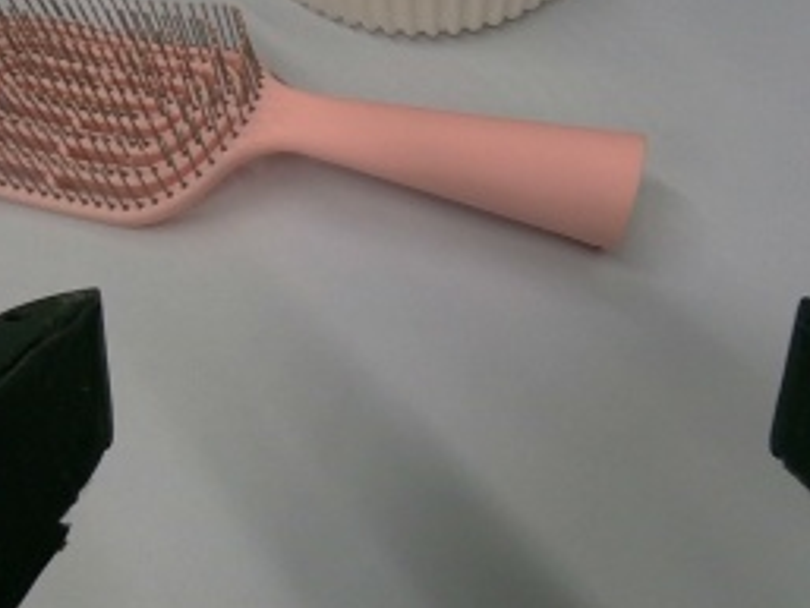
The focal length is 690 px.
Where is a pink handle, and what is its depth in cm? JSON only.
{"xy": [549, 174], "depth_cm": 17.3}
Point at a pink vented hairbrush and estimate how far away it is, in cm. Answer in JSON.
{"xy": [86, 99], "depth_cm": 21.7}
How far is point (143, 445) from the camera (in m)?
0.169
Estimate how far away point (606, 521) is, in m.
0.151
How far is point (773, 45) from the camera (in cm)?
22.2
